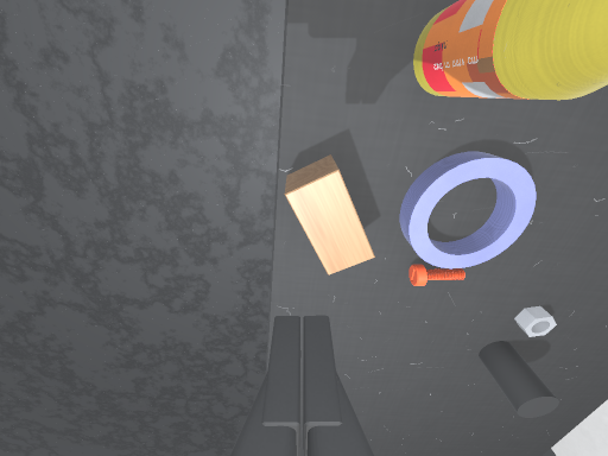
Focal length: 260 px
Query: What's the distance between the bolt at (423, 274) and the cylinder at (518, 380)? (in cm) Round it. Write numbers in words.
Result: Nineteen centimetres.
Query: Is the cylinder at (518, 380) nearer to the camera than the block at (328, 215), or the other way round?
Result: The block.
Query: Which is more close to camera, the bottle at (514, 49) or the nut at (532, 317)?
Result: The bottle.
